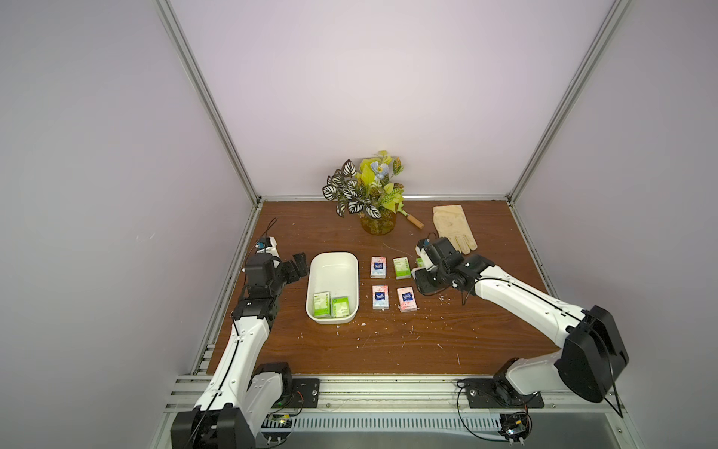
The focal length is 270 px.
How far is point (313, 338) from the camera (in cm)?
85.0
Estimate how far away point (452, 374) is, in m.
0.785
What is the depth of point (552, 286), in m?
1.006
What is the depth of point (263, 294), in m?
0.624
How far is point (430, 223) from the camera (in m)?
1.133
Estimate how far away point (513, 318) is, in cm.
88.8
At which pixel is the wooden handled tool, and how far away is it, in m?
(415, 222), 1.128 m
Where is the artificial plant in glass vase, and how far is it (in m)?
(370, 190), 0.945 m
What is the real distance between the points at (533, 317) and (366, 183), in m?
0.650
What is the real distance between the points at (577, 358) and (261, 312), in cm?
56.9
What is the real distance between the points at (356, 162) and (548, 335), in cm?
79.2
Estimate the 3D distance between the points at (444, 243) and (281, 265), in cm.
43.6
